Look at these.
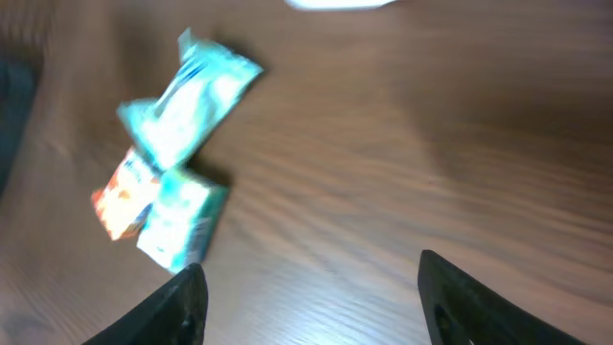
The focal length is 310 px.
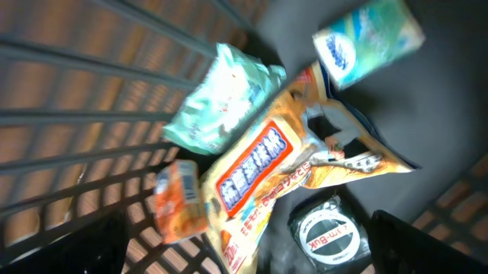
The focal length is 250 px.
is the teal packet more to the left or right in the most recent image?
right
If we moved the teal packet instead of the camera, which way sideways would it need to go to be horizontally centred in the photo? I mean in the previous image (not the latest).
right
